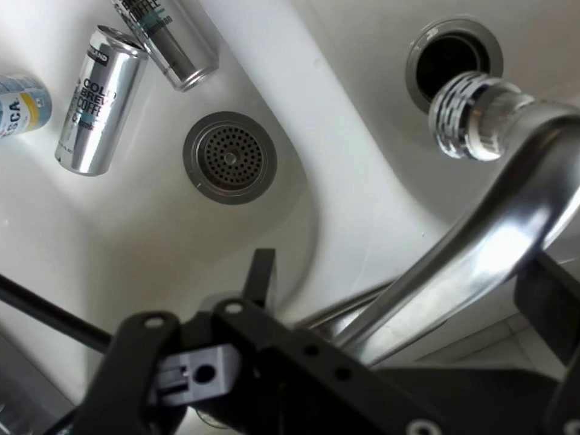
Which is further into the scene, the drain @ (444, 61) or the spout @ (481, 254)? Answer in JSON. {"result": "drain"}
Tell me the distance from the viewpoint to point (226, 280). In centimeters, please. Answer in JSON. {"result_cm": 55.9}
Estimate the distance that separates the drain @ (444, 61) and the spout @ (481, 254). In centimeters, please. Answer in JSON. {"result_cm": 45.0}
